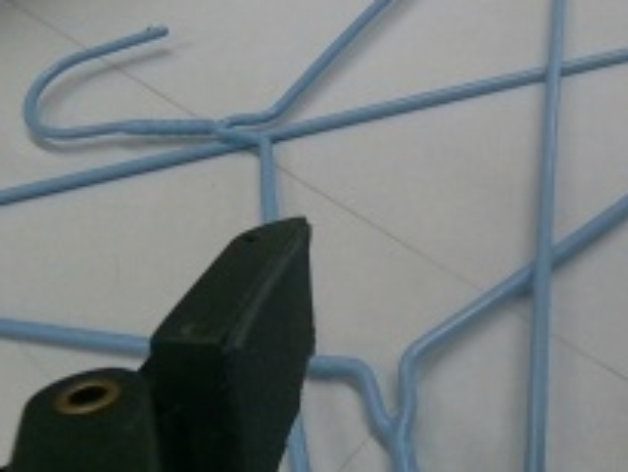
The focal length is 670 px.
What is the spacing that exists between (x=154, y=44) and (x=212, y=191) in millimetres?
96

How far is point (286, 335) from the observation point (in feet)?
0.29

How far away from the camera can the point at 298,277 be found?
3.68 inches

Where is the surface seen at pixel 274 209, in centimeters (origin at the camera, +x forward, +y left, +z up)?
(21.7, 1.1, 0.8)

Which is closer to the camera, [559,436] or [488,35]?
[559,436]

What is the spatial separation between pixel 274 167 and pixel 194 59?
0.08 meters

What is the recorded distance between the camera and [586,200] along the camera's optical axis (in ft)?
0.63

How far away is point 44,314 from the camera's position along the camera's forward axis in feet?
0.70

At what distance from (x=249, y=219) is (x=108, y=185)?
56 mm

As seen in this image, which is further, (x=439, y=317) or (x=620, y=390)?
(x=439, y=317)

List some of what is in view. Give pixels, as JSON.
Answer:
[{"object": "crossed hangers", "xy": [552, 96]}]

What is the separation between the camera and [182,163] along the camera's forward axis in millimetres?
244

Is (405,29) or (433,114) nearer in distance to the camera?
(433,114)

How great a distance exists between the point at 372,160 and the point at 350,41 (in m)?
0.07

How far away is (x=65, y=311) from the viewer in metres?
0.21

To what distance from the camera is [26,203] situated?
0.815 feet

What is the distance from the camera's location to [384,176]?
217 mm

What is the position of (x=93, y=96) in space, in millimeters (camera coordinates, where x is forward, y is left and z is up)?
(280, 84, 55)
